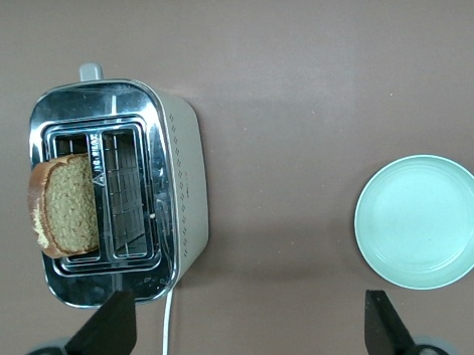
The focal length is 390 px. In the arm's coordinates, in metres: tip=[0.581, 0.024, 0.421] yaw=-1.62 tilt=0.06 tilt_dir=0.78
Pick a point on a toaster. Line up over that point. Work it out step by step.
Toaster: pixel (177, 182)
Going straight down, the gripper lands at: (282, 178)
Offset right in the picture ≈ -0.112 m
Offset up in the picture ≈ 0.017 m
Picture right, in the arm's axes = (cos(yaw), sin(yaw)) = (cos(-1.62), sin(-1.62)) = (-0.049, -0.999)
Picture up, in the arm's axes = (-sin(yaw), cos(yaw)) = (0.999, -0.049)
Move = offset right · picture right + offset up · picture up = -0.112 · (-0.049, -0.999) + 0.017 · (0.999, -0.049) = (0.022, 0.111) m
Goal = tip + move = (0.581, 0.024) + (0.022, 0.111) = (0.603, 0.135) m
Length of the move = √(0.022² + 0.111²) = 0.113 m
Already lined up (within 0.02 m)? 0.113 ≥ 0.02, so no
